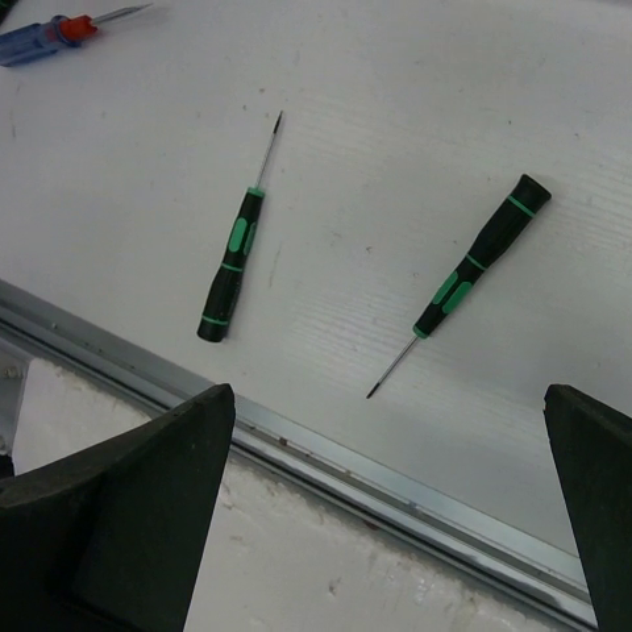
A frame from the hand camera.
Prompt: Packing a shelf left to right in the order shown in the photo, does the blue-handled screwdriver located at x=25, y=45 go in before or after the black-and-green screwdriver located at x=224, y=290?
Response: before

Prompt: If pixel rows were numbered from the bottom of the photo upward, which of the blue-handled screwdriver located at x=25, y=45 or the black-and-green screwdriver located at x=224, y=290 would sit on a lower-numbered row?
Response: the black-and-green screwdriver

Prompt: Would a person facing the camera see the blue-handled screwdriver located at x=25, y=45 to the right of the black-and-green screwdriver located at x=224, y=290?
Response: yes

